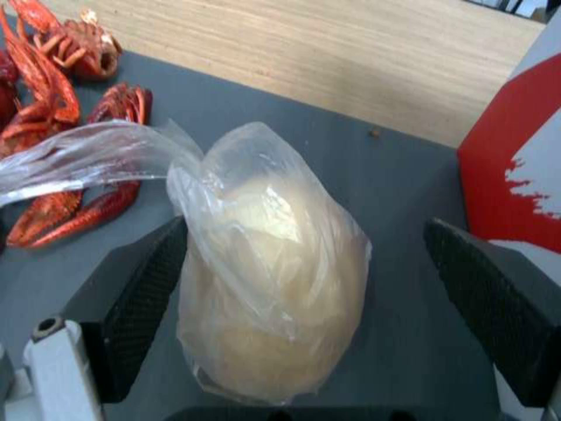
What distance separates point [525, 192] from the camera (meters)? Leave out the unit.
0.146

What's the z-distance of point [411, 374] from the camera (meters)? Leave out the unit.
0.148

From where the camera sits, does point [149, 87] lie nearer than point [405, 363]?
No.

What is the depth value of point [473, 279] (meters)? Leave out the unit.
0.093

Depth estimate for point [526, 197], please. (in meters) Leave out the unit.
0.144

